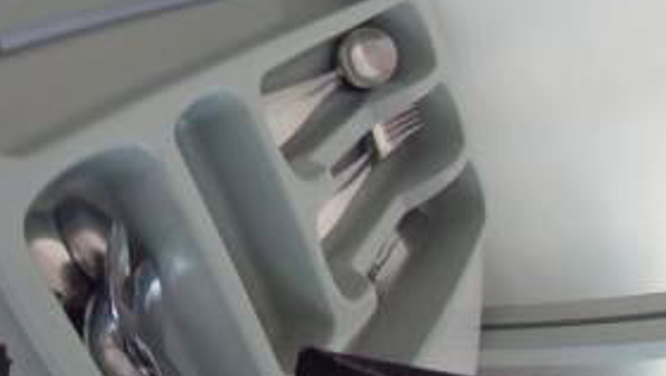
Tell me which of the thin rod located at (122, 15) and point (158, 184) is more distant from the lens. The thin rod located at (122, 15), it's more distant.
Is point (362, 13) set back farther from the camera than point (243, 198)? yes
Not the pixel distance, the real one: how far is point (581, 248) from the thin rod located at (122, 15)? That's roughly 74.1 centimeters.
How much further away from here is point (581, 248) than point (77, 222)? Point (581, 248) is farther by 58.3 centimeters.
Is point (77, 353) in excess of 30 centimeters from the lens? no
